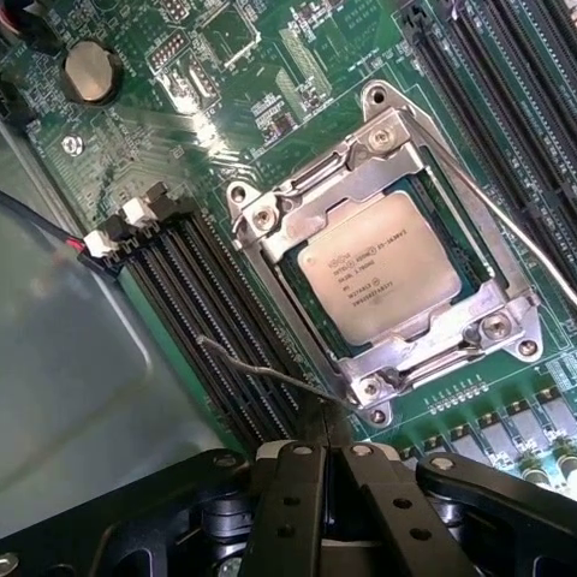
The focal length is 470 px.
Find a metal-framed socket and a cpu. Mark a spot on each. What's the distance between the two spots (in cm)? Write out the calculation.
Metal-framed socket: at (260, 219), depth ≈ 16.4 cm
Cpu: at (380, 267), depth ≈ 15.4 cm
Gap across the image ≈ 4.3 cm
Depth gap = 16.4 - 15.4 = 1.0 cm
Straight-line distance = √(gap across the image² + depth gap²) = √(4.3² + 1.0²) = 4.4 cm
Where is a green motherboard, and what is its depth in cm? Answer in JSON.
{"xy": [296, 72], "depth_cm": 15.5}
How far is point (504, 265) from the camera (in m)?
0.150
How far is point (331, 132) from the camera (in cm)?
15.7
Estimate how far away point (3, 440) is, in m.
0.122
